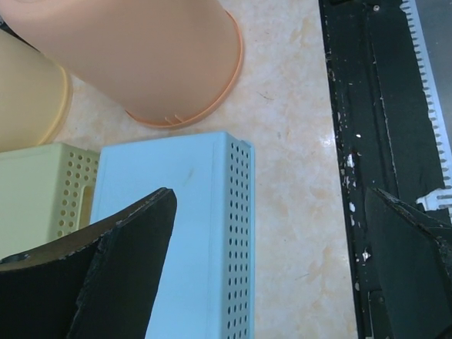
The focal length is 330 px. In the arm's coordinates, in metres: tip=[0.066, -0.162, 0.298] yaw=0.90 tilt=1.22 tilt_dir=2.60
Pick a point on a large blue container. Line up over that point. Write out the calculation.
Large blue container: pixel (199, 165)
Spot straight below the gripper: (345, 241)
Error right in the picture ≈ -0.158 m
Error up in the picture ≈ 0.087 m
Picture right, in the arm's axes = (cos(yaw), sin(yaw)) = (cos(0.90), sin(0.90)) = (0.622, 0.783)
Picture up, in the arm's axes = (-sin(yaw), cos(yaw)) = (-0.783, 0.622)
Move = error right × picture right + error up × picture up = -0.158 × (0.622, 0.783) + 0.087 × (-0.783, 0.622) = (-0.166, -0.070) m
Goal = tip + move = (0.066, -0.162) + (-0.166, -0.070) = (-0.100, -0.232) m
Length of the move = √((-0.166)² + (-0.070)²) = 0.180 m
Lined up to begin with (within 0.02 m)? 0.180 ≥ 0.02, so no
